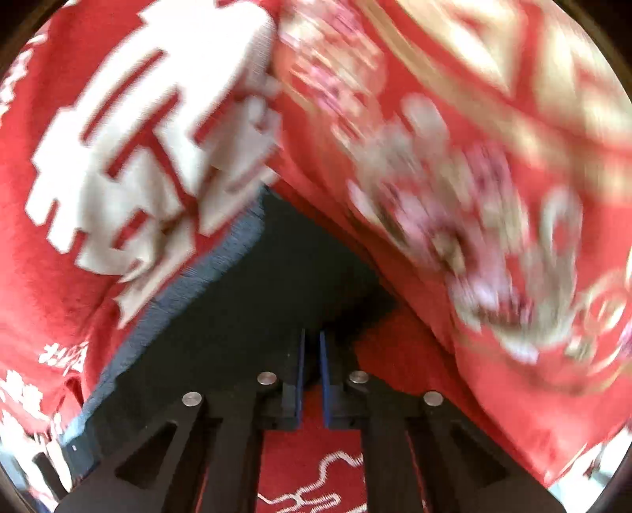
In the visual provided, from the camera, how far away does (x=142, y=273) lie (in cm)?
26.0

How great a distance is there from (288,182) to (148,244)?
0.180 meters

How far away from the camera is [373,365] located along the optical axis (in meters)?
0.140

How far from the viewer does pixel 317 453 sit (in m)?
0.130

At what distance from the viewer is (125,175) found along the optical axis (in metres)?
0.168

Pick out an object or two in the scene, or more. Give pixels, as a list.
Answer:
- pants (257,308)

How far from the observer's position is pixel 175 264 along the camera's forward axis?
0.817 ft

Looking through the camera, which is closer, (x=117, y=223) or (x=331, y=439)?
(x=331, y=439)

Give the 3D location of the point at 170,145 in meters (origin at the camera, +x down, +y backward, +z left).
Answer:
(-0.112, -0.175, 0.128)

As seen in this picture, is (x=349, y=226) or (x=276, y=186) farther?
(x=276, y=186)

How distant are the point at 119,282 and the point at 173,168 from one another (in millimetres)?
182

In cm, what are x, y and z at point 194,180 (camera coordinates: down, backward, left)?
(-8.8, -21.4, 11.6)

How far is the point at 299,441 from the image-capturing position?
5.37 inches

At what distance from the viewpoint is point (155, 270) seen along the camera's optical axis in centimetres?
26.0

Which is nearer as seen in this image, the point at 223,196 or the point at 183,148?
the point at 183,148

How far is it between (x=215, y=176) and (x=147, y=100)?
11.4 centimetres

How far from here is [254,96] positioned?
17.8 centimetres

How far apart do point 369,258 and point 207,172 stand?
178 millimetres
